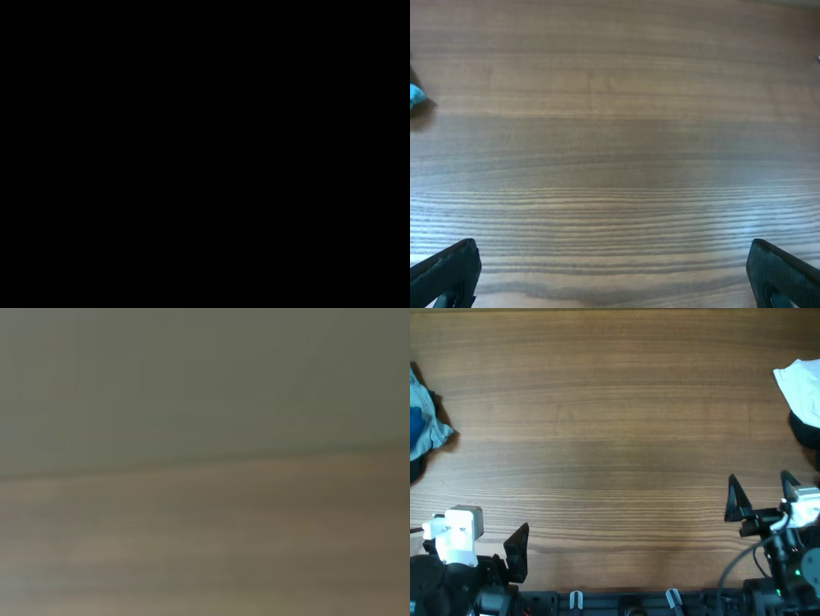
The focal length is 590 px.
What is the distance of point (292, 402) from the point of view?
2.081 ft

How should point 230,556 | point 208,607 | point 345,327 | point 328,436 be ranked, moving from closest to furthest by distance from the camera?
point 208,607
point 230,556
point 345,327
point 328,436

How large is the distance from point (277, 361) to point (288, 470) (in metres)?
0.117

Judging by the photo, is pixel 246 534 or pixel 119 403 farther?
pixel 119 403

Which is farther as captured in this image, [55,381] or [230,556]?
[55,381]

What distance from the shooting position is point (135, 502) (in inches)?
25.51

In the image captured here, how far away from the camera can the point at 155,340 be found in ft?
2.058

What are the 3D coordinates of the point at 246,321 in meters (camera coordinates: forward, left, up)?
(0.598, -0.043, 0.140)

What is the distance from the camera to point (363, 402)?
619mm

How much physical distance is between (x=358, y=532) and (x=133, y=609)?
20.6 centimetres

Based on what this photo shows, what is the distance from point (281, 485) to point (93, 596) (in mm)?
222

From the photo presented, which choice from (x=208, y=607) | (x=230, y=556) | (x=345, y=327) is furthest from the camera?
(x=345, y=327)

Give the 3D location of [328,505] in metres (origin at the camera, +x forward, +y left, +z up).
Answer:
(0.566, -0.121, -0.043)

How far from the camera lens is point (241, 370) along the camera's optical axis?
626mm

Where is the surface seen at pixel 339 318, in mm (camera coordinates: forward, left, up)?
(578, -133, 141)

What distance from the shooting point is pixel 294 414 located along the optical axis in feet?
2.106

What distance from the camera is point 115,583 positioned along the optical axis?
52.7 cm

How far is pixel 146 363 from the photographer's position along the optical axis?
643 mm

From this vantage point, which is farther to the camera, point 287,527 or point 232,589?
point 287,527

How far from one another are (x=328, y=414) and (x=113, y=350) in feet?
0.784

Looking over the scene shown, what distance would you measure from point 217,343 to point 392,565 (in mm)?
288

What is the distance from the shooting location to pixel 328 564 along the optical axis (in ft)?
1.605

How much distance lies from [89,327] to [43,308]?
51 mm
